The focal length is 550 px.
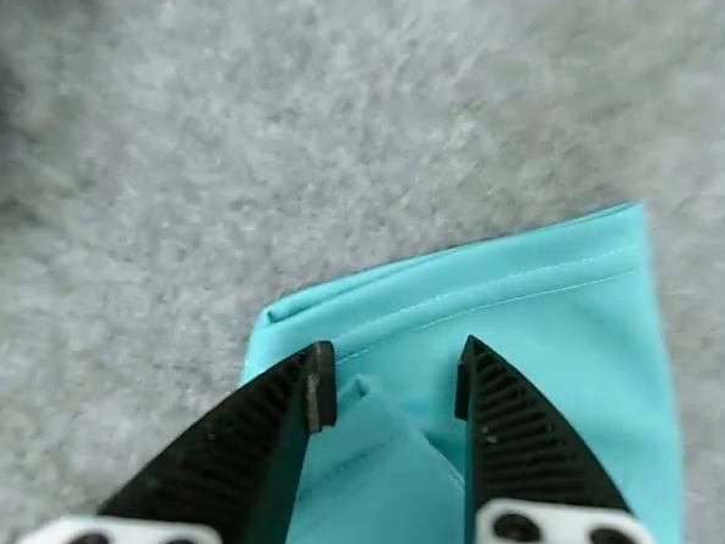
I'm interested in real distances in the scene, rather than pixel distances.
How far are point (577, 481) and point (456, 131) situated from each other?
0.082 metres

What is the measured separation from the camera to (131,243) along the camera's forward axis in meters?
0.125

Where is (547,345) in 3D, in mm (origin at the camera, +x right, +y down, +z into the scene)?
(47, 19, 141)

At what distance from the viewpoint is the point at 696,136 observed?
0.148 meters

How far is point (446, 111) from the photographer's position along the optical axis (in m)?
0.133

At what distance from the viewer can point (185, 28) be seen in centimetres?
12.0

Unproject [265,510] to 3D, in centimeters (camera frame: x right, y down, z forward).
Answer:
(-1.5, 3.8, 8.8)

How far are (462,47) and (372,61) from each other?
22 mm

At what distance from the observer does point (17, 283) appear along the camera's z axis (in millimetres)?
123

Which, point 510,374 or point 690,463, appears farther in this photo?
point 690,463

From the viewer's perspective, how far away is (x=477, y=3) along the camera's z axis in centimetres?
13.1

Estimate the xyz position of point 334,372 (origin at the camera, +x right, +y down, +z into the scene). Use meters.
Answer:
(-0.006, 0.023, 0.125)

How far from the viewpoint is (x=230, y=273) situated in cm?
13.0

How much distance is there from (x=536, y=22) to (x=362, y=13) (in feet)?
0.140

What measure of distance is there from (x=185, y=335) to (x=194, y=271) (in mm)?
16

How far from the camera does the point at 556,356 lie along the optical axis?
142mm

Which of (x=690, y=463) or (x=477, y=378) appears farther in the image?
(x=690, y=463)

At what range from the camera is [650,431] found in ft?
0.493

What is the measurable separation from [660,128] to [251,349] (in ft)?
0.390
